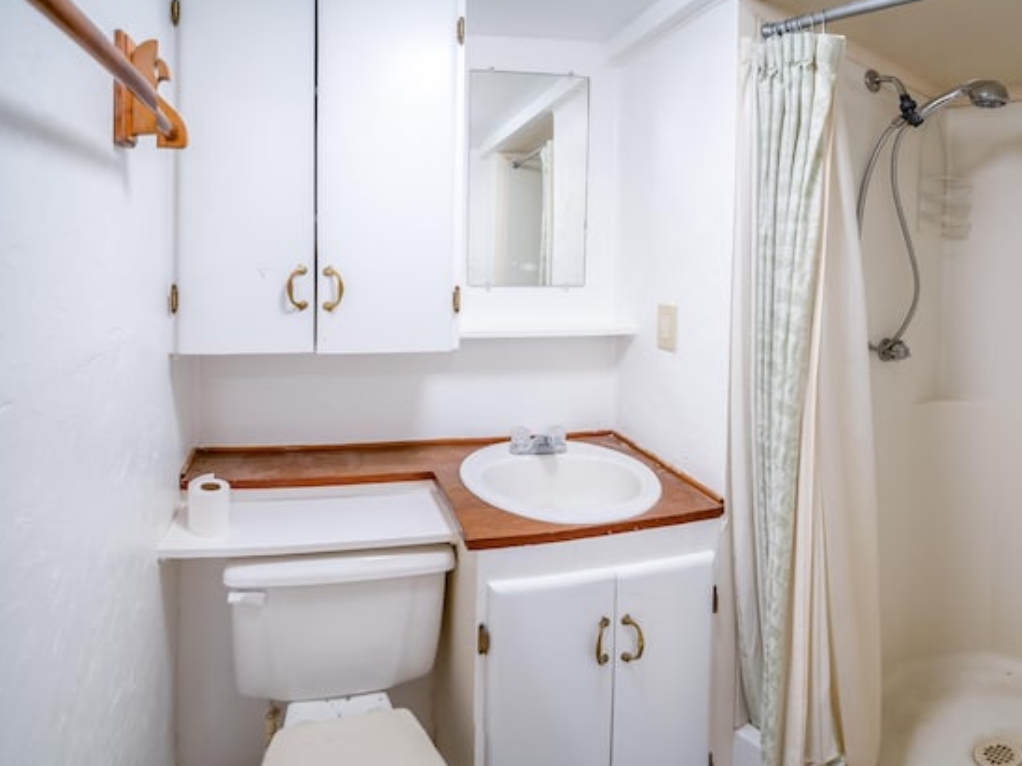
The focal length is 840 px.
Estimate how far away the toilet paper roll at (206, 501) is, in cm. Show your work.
Endpoints: (208, 473), (208, 537)
Actual size: about 13.6 cm
Apparent size = 537 - 473 = 64 px
Distance from the camera = focal length * actual size / apparent size = 840 * 13.6 / 64 = 178.5 cm
